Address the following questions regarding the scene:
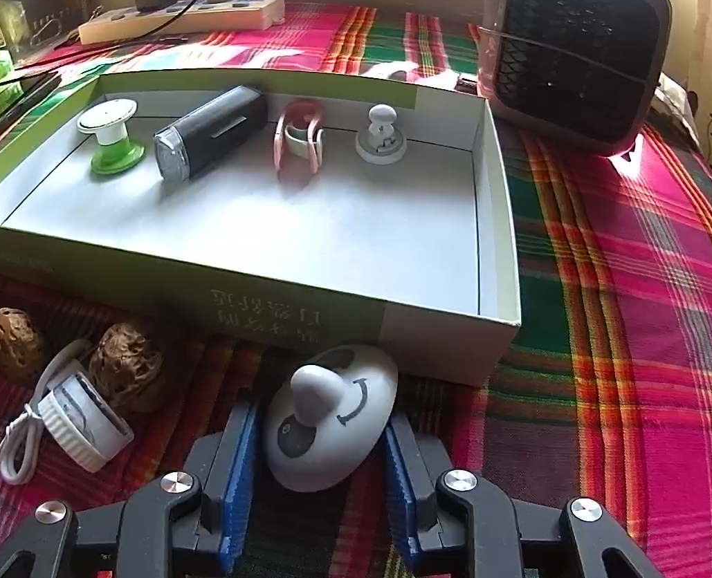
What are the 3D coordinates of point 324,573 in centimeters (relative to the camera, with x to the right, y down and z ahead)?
(-0.7, 7.6, 9.5)

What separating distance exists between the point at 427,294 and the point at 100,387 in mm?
114

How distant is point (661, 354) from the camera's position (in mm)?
147

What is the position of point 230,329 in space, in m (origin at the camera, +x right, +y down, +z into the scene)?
(-0.040, 0.013, 0.131)

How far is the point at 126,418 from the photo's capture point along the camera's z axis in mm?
117

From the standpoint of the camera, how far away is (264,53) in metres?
0.304

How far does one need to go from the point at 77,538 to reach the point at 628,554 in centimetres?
10.3

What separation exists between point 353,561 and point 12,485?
0.368ft

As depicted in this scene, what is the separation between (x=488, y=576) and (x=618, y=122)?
0.254 m

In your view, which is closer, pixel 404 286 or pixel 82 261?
pixel 82 261

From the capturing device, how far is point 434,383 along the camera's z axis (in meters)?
0.134

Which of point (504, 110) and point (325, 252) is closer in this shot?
point (325, 252)

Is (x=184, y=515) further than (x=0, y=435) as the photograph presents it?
No

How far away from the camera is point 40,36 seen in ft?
1.306

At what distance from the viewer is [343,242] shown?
171mm

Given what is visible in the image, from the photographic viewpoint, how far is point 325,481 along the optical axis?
0.310 feet

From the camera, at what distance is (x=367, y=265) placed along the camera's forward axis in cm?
16.3
